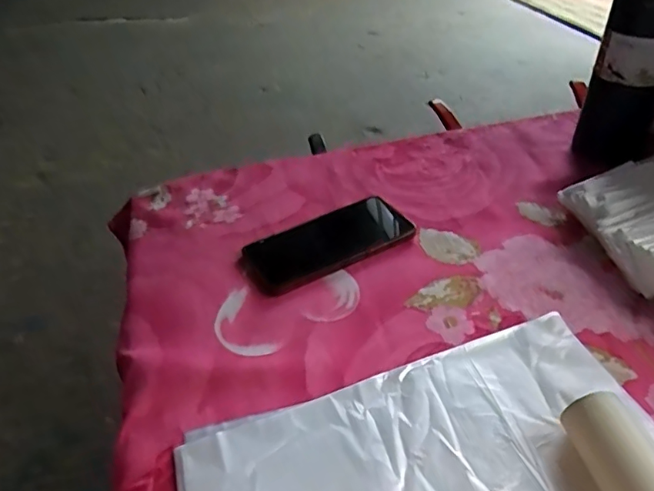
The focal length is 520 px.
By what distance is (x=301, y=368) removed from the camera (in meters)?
0.412

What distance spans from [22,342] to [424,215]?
1.061 meters

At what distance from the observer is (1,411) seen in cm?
100.8

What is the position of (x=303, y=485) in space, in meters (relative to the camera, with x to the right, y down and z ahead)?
(-0.015, 0.154, 0.335)

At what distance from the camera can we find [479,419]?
0.363m

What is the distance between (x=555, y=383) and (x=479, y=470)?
0.313 ft

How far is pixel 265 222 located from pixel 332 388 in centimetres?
21.1

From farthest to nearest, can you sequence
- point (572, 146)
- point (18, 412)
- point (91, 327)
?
point (91, 327) → point (18, 412) → point (572, 146)

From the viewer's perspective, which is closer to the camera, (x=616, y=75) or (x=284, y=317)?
(x=284, y=317)

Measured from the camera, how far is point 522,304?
0.451 m

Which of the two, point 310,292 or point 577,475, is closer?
point 577,475

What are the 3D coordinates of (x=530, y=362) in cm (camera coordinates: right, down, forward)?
(15.4, 8.8, 39.7)

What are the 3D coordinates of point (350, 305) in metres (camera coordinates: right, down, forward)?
(0.021, 0.052, 0.462)

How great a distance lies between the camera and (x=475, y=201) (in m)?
0.567

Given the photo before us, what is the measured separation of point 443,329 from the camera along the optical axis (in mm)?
434

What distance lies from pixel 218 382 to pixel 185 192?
0.289m

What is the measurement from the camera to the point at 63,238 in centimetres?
142.8

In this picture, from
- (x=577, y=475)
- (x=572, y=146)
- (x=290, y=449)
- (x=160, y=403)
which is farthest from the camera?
(x=572, y=146)

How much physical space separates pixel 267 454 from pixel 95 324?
1.041 m

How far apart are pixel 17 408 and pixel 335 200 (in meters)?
0.844

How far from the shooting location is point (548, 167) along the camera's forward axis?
0.610 metres

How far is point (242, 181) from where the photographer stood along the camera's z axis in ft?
2.027

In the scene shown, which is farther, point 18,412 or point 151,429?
point 18,412
